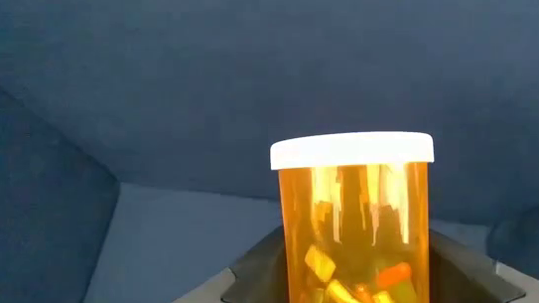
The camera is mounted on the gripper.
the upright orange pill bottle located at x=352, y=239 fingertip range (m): 0.033
